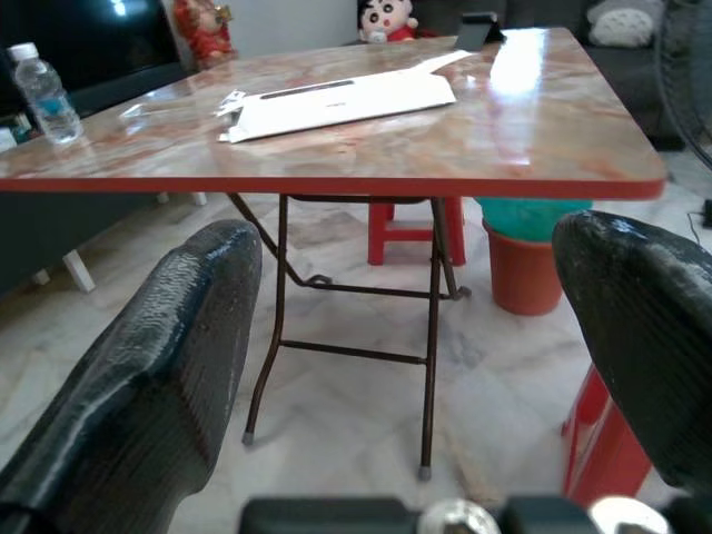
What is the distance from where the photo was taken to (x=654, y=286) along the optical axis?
2.64 inches

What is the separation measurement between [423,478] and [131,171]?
2.606 feet

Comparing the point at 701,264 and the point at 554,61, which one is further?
the point at 554,61

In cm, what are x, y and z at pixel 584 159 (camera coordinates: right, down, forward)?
(20.1, -8.7, 38.8)

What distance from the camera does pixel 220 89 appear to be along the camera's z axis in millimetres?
896

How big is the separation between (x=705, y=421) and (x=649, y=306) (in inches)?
0.66

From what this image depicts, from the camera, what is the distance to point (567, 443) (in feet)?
3.040

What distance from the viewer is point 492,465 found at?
3.037 feet

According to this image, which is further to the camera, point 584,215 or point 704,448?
point 584,215

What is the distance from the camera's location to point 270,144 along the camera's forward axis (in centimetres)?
53.8

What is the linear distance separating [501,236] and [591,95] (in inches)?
26.05

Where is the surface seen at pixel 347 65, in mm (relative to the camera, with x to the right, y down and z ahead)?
(-10, -409, 945)

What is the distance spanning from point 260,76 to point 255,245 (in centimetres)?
97.1

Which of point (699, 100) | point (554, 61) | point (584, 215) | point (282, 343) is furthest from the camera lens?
point (282, 343)

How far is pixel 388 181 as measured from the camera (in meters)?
0.406

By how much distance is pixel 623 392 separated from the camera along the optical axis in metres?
0.078

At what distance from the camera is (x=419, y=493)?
903 mm

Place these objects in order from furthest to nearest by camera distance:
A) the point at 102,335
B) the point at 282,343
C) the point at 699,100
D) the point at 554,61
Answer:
the point at 282,343
the point at 554,61
the point at 699,100
the point at 102,335

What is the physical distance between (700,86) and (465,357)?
88.8cm

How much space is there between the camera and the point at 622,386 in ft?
0.258

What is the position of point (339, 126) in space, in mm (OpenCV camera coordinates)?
(-16, -167, 563)

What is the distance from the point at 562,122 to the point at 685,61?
0.110 m

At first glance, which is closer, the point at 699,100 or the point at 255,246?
the point at 255,246
